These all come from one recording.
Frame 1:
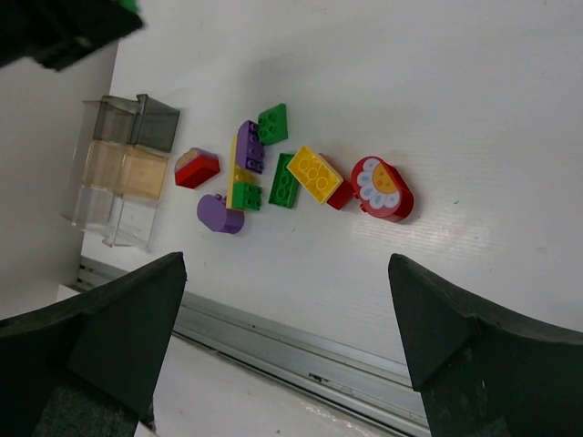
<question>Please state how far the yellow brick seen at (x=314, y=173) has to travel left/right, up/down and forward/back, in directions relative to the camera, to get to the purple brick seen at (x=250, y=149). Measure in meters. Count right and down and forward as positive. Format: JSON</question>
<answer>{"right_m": -0.076, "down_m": -0.038, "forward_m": 0.078}</answer>
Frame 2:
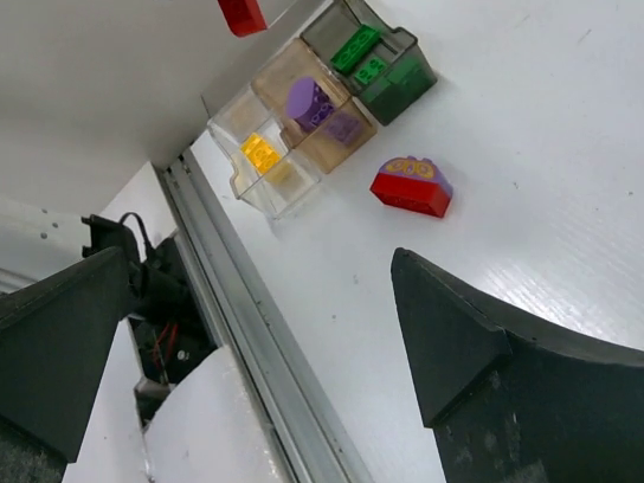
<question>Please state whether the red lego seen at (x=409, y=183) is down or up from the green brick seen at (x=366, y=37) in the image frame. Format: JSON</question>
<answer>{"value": "down"}</answer>
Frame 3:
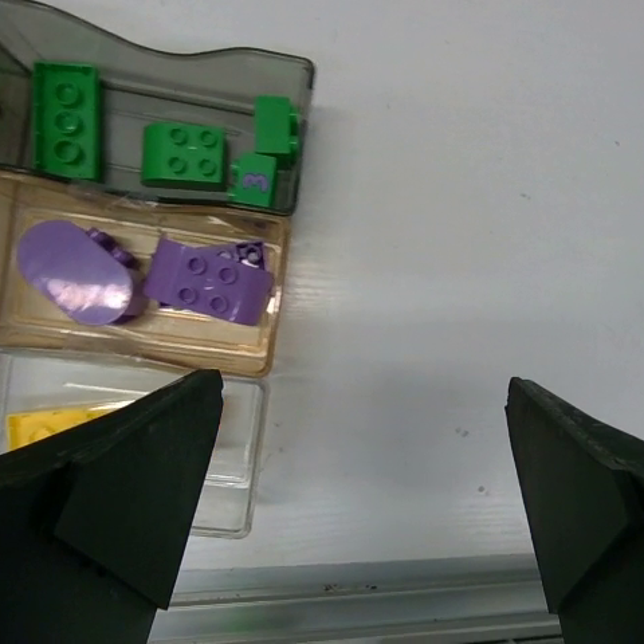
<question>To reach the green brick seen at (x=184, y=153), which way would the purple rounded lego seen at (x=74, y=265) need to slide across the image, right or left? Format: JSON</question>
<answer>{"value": "right"}</answer>
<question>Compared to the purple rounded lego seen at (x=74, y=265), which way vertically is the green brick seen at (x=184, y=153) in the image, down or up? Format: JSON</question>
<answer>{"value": "up"}</answer>
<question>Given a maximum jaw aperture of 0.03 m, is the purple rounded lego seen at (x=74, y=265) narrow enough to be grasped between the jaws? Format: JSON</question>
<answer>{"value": false}</answer>
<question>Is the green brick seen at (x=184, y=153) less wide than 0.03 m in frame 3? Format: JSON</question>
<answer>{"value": false}</answer>
